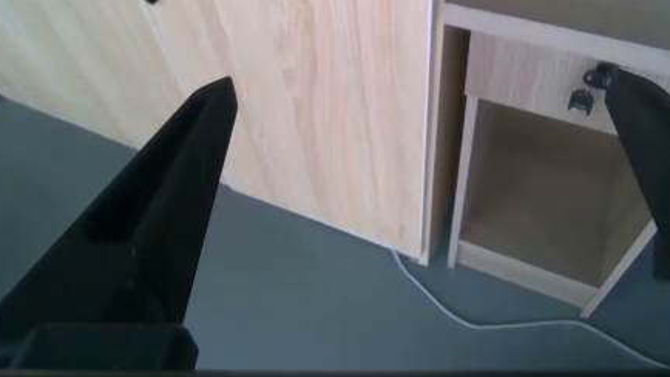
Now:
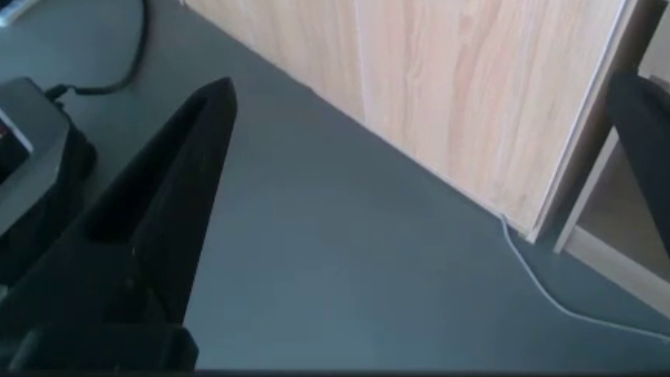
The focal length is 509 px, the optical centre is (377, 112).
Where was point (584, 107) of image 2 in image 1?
[427, 139]
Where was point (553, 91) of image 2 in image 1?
[395, 129]
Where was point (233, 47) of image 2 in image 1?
[68, 132]
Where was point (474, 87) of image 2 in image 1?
[321, 136]
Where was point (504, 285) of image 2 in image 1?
[407, 318]
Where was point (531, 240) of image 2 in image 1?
[424, 263]
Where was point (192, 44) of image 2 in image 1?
[17, 139]
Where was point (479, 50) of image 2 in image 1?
[312, 100]
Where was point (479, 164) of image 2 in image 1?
[351, 206]
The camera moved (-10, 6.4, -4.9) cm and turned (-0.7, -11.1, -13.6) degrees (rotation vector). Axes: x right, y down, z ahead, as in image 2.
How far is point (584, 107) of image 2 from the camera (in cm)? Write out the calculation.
In image 1: (427, 139)
Lens distortion: small
With the camera's turn undone = (427, 139) rotated by (0.7, 11.1, 13.6) degrees = (521, 157)
Disparity in x = 521 - 584 = -63 px
Pixels from centre = 521 - 377 = 144 px
Depth = (focal length · move right - pixels from centre · move ahead) / disparity = (509 · (-10) - 144 · (-4.9)) / (-63) = (-5090 - (-705.6)) / (-63) = -4384.4 / (-63) = 69.6 cm
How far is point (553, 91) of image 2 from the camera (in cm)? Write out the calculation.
In image 1: (395, 129)
Lens distortion: small
With the camera's turn undone = (395, 129) rotated by (0.7, 11.1, 13.6) degrees = (491, 139)
Disparity in x = 491 - 553 = -62 px
Pixels from centre = 491 - 377 = 114 px
Depth = (focal length · move right - pixels from centre · move ahead) / disparity = (509 · (-10) - 114 · (-4.9)) / (-62) = (-5090 - (-558.6)) / (-62) = -4531.4 / (-62) = 73.1 cm
